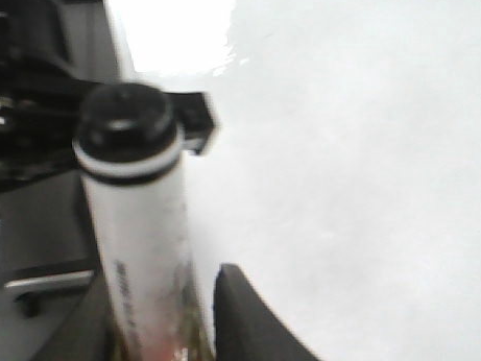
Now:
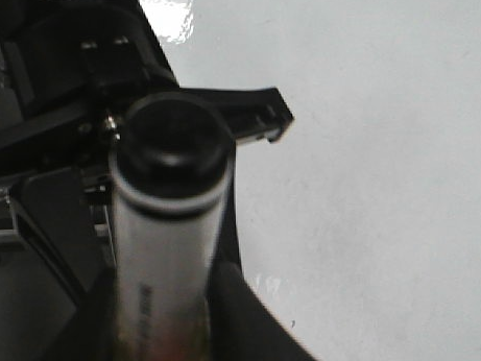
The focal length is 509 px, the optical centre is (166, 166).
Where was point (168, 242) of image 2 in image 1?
moved
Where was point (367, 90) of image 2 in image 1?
[367, 95]
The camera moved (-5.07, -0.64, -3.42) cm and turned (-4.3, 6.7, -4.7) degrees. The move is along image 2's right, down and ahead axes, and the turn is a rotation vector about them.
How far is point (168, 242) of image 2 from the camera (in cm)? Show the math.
Match in image 1: it moved, so can't triangulate
Depth ≈ 7.8 cm
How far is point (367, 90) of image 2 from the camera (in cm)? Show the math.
Match in image 1: (367, 95)
Lens distortion: small
With the camera's turn undone = (367, 95) rotated by (4.3, -6.7, 4.7) degrees = (309, 73)
Shift in x = 309 - 367 = -58 px
Pixels from centre = 309 - 166 = 143 px
Depth = (focal length * move right - pixels from centre * move ahead) / shift = (509 * (-5.07) - 143 * (-3.42)) / (-58) = (-2580.63 - (-489.06)) / (-58) = -2091.57 / (-58) = 36.1 cm
